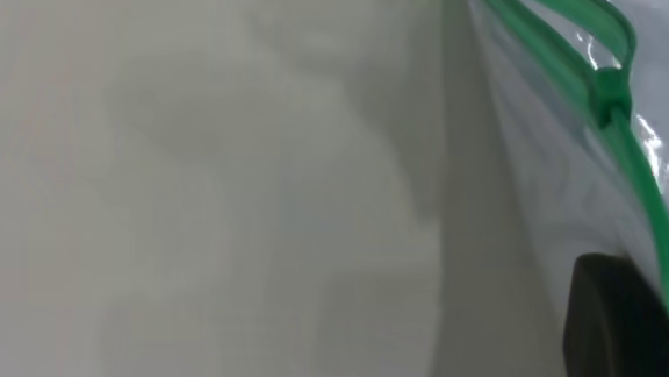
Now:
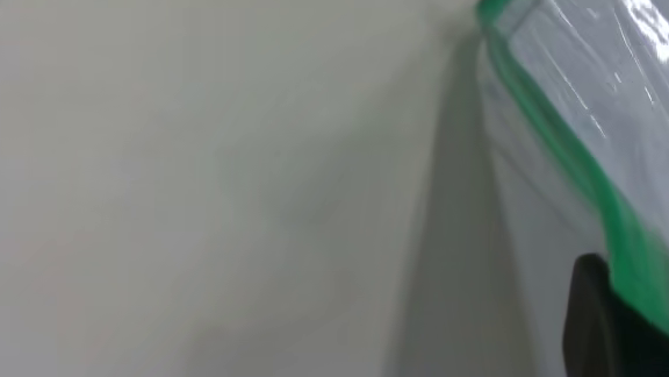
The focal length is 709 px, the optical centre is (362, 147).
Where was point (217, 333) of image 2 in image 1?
out of view
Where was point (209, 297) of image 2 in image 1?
out of view
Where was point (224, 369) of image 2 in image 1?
out of view
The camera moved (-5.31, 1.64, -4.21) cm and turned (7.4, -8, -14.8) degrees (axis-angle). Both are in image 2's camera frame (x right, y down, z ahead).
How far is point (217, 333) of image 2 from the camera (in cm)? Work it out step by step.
Same point in image 1: out of view, so can't triangulate
Depth ≈ 22.4 cm
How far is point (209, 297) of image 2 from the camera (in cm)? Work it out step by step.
Same point in image 1: out of view, so can't triangulate
Depth ≈ 23.1 cm
